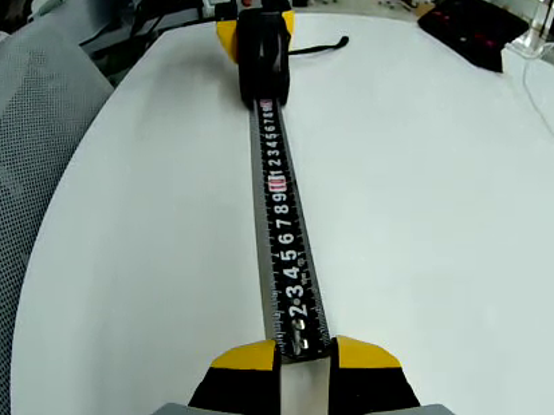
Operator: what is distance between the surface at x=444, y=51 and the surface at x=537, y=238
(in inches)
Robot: 15.1 in
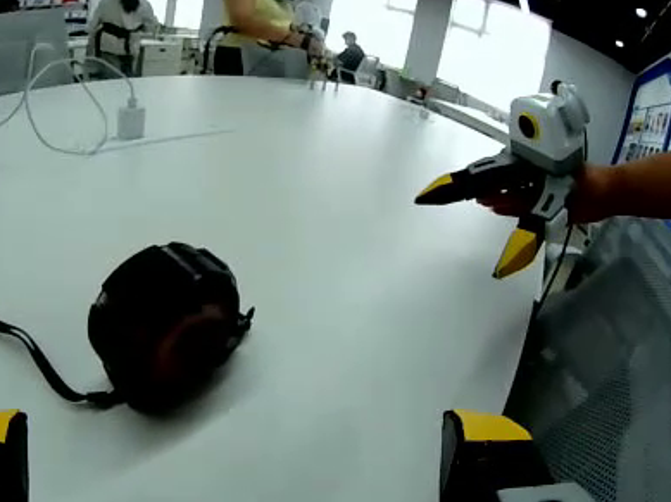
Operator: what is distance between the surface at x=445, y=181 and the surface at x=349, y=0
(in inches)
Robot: 267.4 in
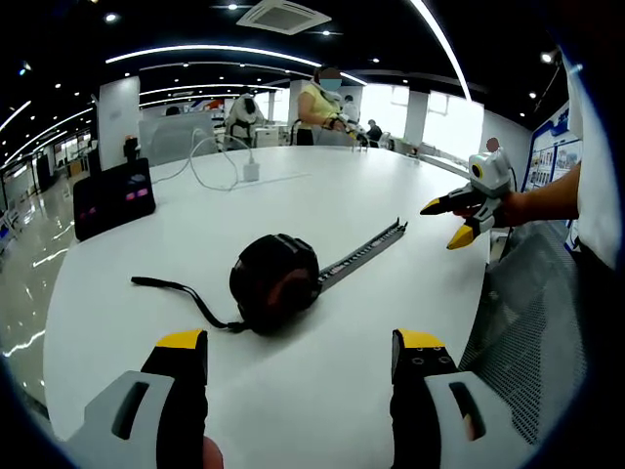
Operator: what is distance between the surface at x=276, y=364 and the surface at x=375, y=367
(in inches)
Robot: 3.8 in
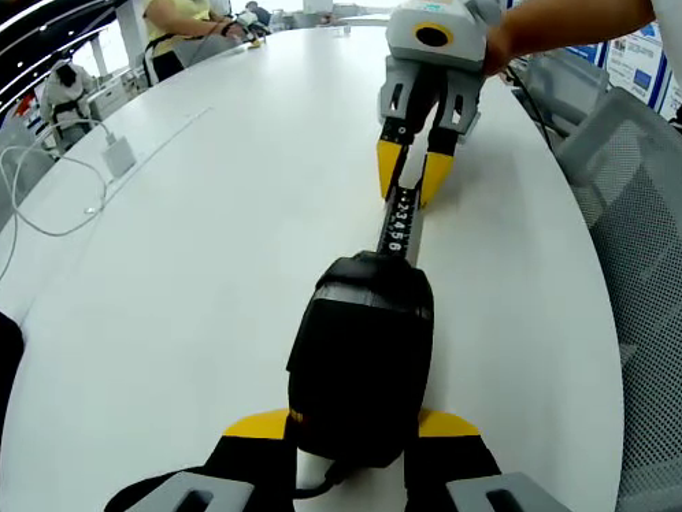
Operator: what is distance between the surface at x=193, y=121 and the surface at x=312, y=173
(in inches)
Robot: 13.2 in
